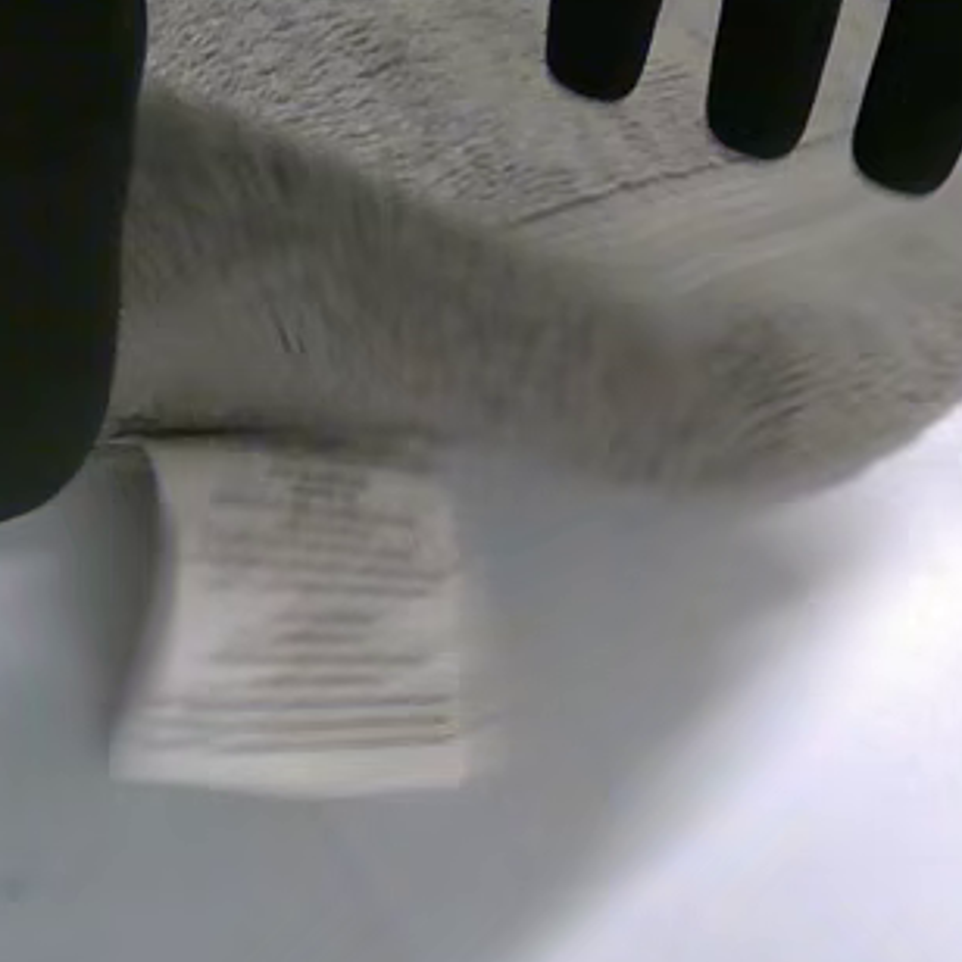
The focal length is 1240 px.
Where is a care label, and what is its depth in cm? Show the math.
Pixel: (292, 616)
Edges: (159, 607), (467, 634)
Size in the image = √((467 − 159)² + (634 − 607)²) = 309 px
Real size ≈ 4.2 cm
Distance from the camera = focal length × real size / size in the image = 1240 × 4.2 / 309 = 16.9 cm
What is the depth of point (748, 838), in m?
0.18
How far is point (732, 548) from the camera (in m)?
0.21
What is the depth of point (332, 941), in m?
0.14
